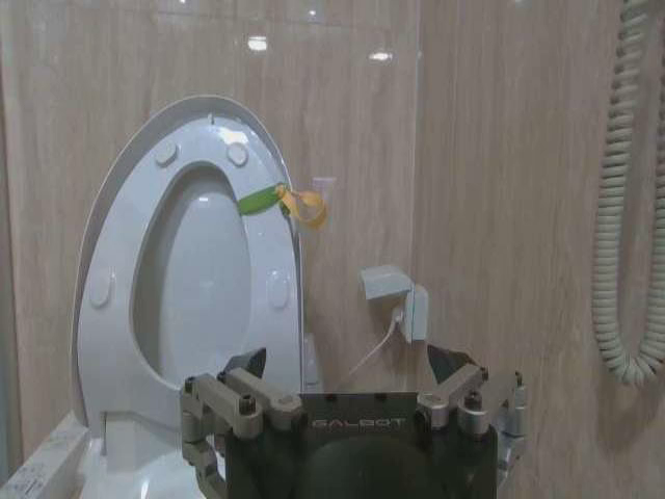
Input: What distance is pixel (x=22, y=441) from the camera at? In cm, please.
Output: approx. 84.9 cm
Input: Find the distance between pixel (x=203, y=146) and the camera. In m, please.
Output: approx. 0.615 m
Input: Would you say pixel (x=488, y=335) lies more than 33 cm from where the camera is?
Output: yes
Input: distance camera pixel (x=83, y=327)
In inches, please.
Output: approx. 21.3 in
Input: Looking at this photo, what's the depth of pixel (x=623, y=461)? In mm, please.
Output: approx. 307 mm
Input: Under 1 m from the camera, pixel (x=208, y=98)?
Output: yes
